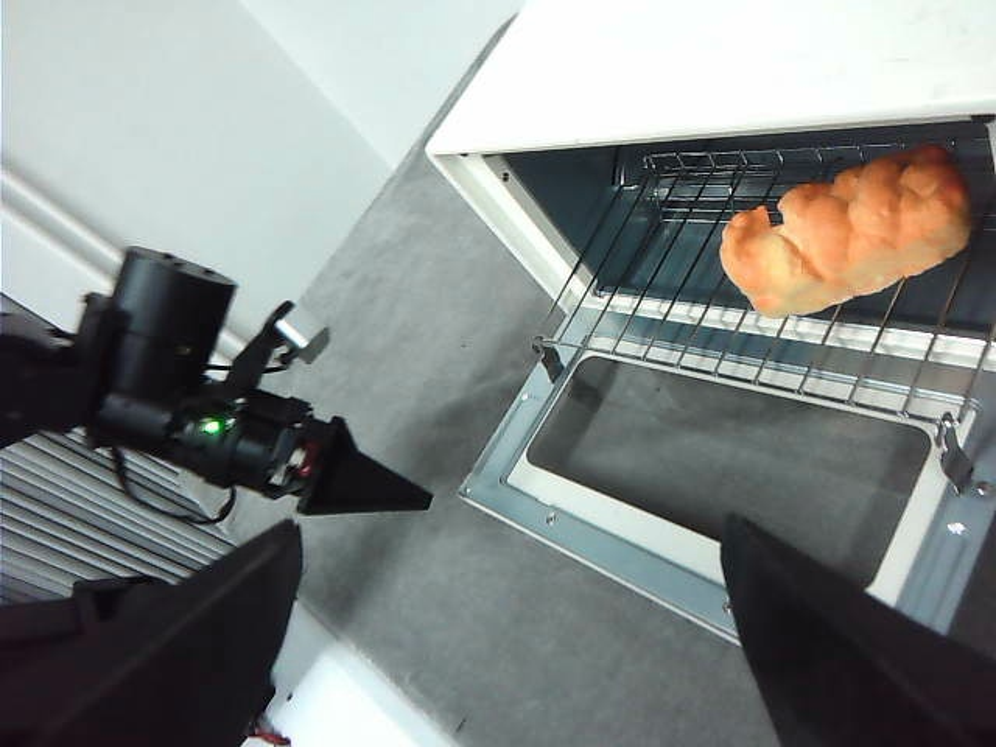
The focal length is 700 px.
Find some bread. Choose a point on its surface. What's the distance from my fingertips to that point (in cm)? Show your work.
Where the fingertips would meet: pixel (515, 539), depth ≈ 12.3 cm
Bread: pixel (848, 229), depth ≈ 30.9 cm
Ahead = object depth - fingertip depth = 30.9 - 12.3 = 18.6 cm
Right of the fingertips ≈ 14.7 cm
Down from the fingertips ≈ -9.2 cm
Total distance = sqrt(ahead^2 + right^2 + down^2) = sqrt(18.6^2 + 14.7^2 + (-9.2)^2) = 25.4 cm
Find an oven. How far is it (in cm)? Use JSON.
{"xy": [749, 63], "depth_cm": 27.7}
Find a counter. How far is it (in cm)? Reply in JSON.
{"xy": [389, 623], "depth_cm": 50.6}
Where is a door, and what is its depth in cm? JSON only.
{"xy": [701, 466], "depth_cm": 43.2}
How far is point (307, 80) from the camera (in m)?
1.592
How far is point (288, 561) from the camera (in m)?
0.116
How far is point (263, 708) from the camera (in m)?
0.522
